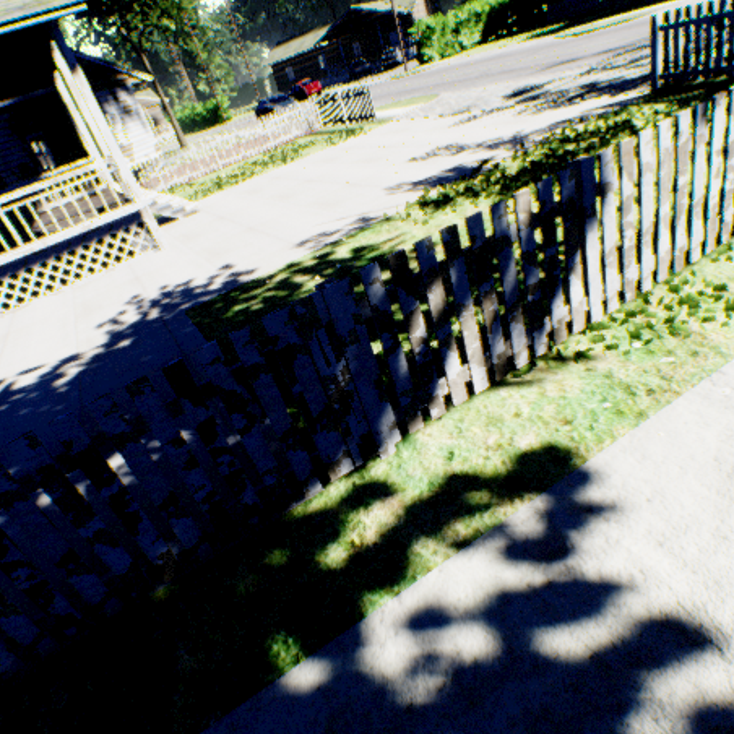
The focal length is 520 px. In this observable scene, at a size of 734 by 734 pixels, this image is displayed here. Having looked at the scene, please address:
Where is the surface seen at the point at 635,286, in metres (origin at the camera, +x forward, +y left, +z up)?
(4.49, -2.26, 0.67)

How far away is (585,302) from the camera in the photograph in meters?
4.08

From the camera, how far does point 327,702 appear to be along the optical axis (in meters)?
2.28

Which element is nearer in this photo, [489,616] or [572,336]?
[489,616]

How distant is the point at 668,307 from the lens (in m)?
4.11

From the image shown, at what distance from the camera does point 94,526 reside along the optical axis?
2731mm

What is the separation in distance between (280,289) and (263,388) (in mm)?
4392

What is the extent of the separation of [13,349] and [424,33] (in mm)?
41009

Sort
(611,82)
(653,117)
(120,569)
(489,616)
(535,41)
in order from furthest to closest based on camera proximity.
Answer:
(535,41), (611,82), (653,117), (120,569), (489,616)

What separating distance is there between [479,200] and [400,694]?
23.3ft

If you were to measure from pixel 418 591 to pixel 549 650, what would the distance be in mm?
667

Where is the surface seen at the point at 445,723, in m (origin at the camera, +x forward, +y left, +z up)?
(2.09, -0.32, -1.45)

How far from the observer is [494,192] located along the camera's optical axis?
26.0 feet

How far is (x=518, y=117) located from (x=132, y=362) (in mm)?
10616

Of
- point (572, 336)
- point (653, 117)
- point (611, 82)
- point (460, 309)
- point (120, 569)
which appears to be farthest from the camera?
point (611, 82)

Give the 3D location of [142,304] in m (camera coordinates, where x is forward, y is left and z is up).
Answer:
(8.49, 3.72, 1.03)

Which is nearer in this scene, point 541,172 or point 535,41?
point 541,172

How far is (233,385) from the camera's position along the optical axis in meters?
2.85

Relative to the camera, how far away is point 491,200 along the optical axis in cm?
778

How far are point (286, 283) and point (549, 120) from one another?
24.5 ft

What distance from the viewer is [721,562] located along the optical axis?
7.71ft

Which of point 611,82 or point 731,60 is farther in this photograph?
point 611,82

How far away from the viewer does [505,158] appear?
31.6 ft
